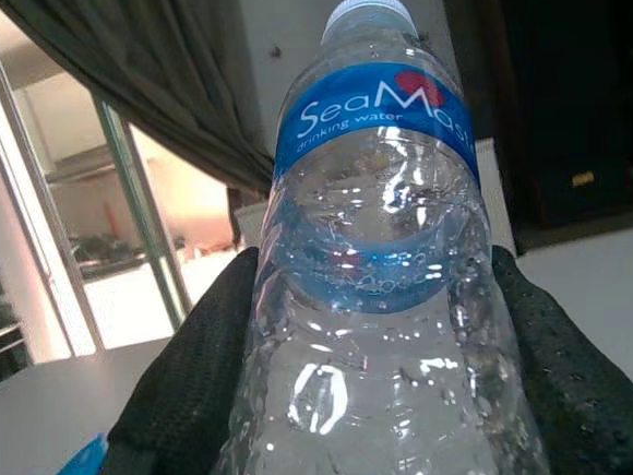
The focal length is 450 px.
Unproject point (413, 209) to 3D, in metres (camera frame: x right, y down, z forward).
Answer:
(0.018, -0.005, 0.083)

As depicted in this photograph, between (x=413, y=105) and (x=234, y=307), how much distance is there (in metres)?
0.054

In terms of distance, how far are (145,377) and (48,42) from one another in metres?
1.597

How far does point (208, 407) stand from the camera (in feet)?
0.203

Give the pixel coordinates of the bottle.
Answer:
(379, 262)

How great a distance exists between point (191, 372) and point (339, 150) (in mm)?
50

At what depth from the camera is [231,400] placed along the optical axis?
0.210 ft

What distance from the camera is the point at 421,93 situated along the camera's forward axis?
9.4 cm

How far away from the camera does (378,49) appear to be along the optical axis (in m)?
0.104

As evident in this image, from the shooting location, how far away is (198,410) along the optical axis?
0.061 metres

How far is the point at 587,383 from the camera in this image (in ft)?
0.194

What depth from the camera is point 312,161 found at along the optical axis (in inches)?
3.60

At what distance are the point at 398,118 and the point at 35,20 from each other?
1.620m

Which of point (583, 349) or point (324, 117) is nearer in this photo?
point (583, 349)

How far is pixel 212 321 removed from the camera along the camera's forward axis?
0.073 meters

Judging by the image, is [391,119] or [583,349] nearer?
[583,349]

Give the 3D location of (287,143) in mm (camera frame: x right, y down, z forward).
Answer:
(-6, -21, 99)
